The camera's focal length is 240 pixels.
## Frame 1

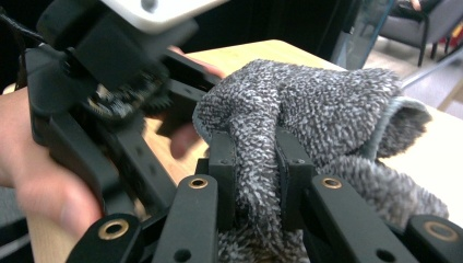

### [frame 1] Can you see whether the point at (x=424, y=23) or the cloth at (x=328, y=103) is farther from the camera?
The point at (x=424, y=23)

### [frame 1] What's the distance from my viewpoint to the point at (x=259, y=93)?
4.1 in

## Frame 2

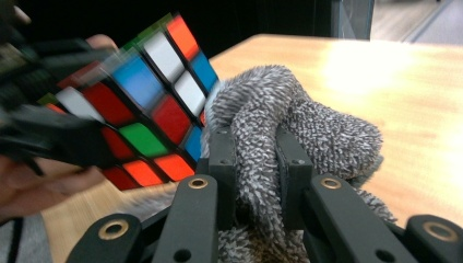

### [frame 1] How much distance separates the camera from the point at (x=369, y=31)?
64.0 in

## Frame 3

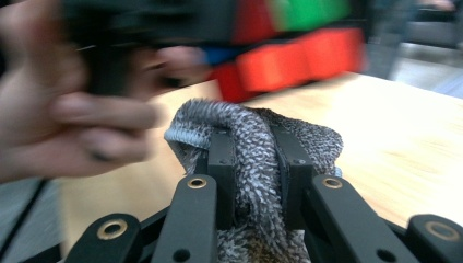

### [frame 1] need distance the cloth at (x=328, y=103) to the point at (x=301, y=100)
0.5 in

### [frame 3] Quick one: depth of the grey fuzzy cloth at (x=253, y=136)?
3.6 in

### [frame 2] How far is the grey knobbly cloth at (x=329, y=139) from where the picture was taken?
3.9 in

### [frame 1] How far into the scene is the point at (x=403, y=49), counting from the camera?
119.7 in

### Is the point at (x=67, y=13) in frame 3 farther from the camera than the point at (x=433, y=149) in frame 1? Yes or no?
No

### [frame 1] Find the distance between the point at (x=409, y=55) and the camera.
112.0 in

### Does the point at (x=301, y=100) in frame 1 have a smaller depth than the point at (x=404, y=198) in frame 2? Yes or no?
Yes

